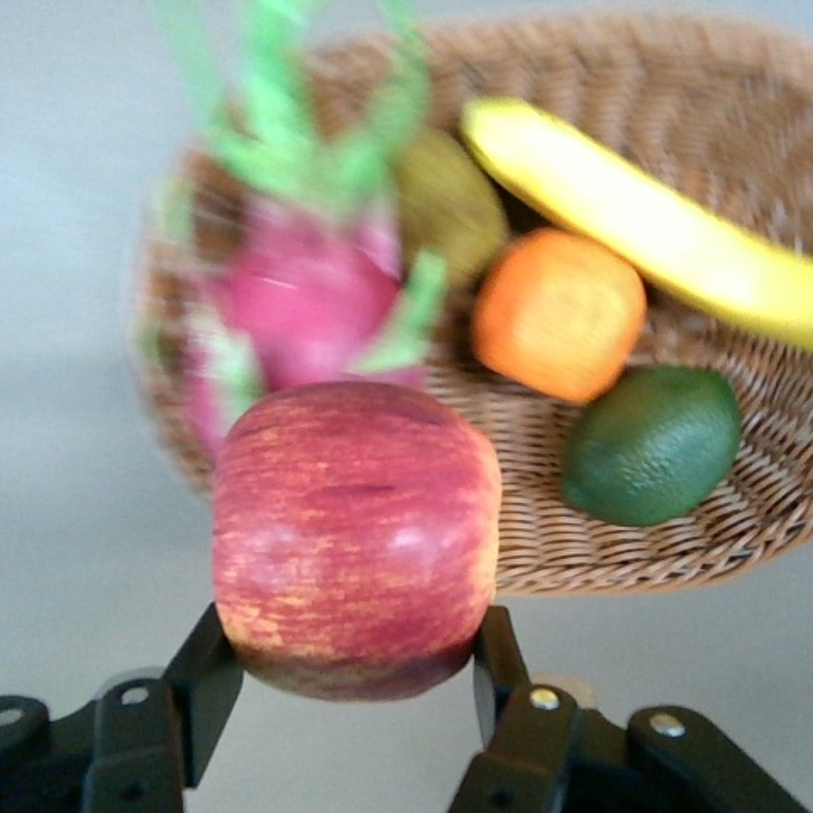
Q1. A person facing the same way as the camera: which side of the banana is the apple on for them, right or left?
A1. left

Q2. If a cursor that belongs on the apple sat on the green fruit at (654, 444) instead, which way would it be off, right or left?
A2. right

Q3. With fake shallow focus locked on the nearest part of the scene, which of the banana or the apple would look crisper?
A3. the apple

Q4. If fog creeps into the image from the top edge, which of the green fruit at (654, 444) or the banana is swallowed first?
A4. the banana

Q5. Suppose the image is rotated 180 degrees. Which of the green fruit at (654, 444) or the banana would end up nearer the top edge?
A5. the green fruit

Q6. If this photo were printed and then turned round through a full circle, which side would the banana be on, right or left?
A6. right

